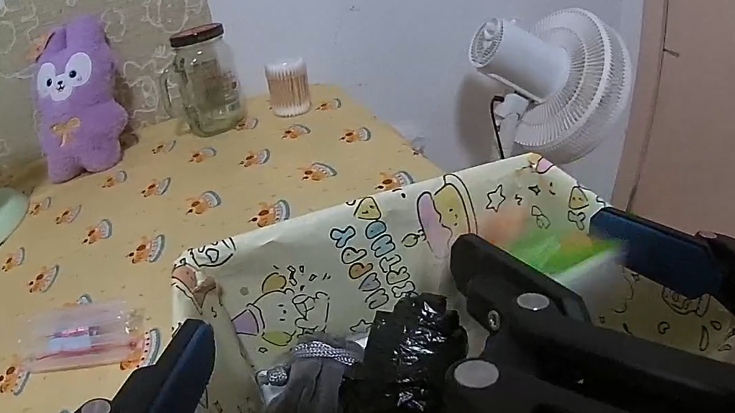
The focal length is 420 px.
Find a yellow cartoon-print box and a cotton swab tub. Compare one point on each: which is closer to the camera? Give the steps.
Yellow cartoon-print box: pixel (383, 222), depth ≈ 19.9 cm
Cotton swab tub: pixel (287, 87), depth ≈ 54.7 cm
Depths: 19.9 < 54.7
Answer: yellow cartoon-print box
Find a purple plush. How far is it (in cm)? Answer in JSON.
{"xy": [76, 99], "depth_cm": 45.5}
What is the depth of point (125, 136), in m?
0.591
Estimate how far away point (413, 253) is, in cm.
21.3
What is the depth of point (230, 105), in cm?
53.6
